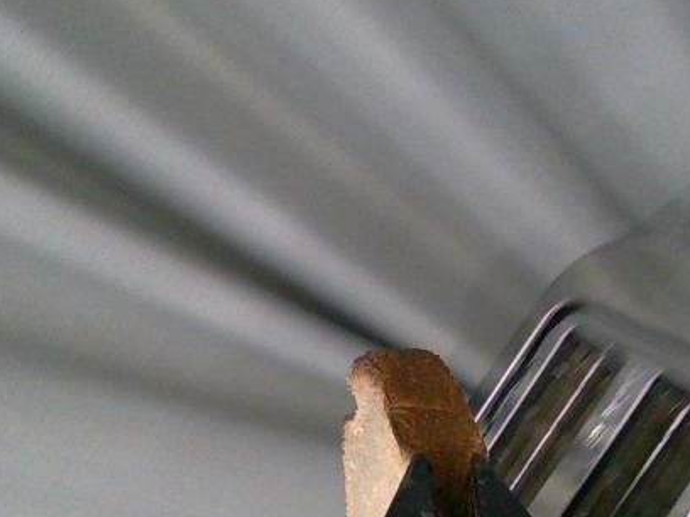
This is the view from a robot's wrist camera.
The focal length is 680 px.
The segment joining the surface at column 628, row 186 and the surface at column 357, row 159 has a length of 0.237 meters.
Looking through the camera, the surface at column 357, row 159 is about 0.434 meters away.
Measured in 3D, the distance from the surface at column 619, row 156 to the surface at column 203, row 497 is 0.384 meters.
Between the surface at column 487, row 387 and the surface at column 398, row 205, the one closer to the camera is the surface at column 487, row 387.
The surface at column 628, row 186 appears at a camera distance of 0.530 meters.
The distance between the camera and the surface at column 482, row 458 comes out to 0.094 meters.
Measured from the camera, the surface at column 619, row 156 is 0.510 meters away.
